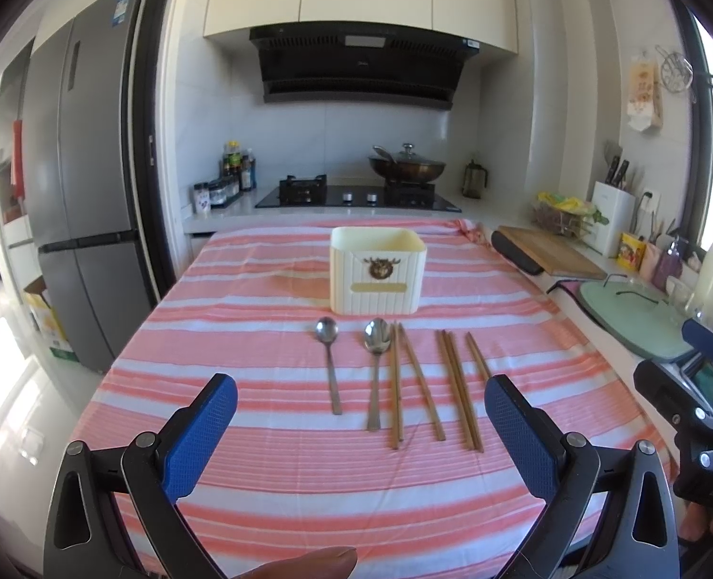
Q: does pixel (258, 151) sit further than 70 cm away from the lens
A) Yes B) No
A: A
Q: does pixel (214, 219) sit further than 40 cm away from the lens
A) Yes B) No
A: A
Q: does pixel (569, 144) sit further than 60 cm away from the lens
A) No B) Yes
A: B
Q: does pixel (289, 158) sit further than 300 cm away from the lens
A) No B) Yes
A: A
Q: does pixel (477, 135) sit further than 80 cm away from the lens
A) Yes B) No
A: A
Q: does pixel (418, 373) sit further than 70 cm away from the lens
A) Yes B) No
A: B
